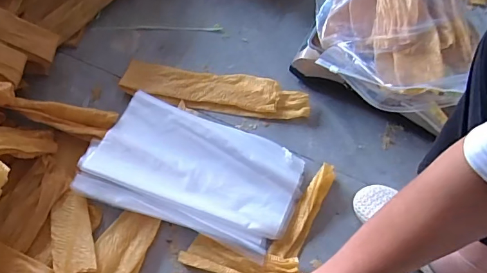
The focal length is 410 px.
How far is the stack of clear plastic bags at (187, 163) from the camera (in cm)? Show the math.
Edge pixels: (86, 149), (286, 225)
Real size ≈ 37.7 cm
Size in pixels = sqrt((286 - 86)^2 + (225 - 149)^2) = 214 px
Distance = focal length * real size / size in pixels = 410 * 37.7 / 214 = 72.2 cm
